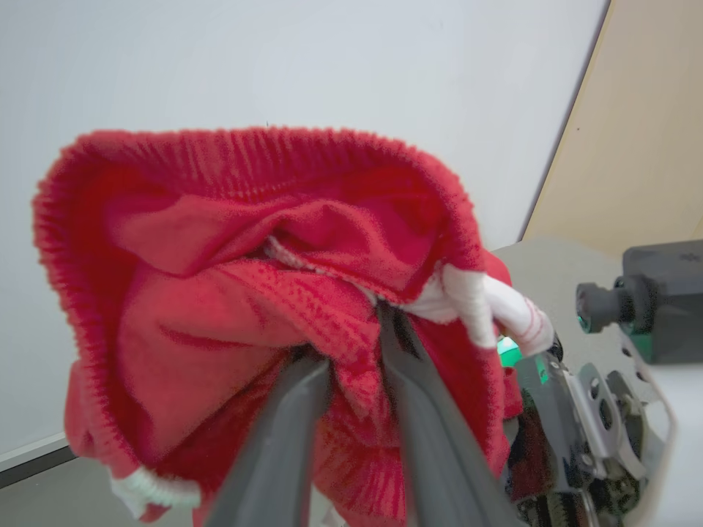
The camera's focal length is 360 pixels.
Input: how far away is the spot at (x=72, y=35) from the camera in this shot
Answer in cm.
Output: 42.9 cm
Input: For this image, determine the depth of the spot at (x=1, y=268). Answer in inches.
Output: 18.1 in
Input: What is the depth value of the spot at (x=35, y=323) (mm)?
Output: 510 mm
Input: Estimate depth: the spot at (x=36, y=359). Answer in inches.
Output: 20.7 in
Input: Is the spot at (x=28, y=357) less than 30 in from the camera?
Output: Yes
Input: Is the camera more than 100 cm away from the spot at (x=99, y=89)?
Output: No
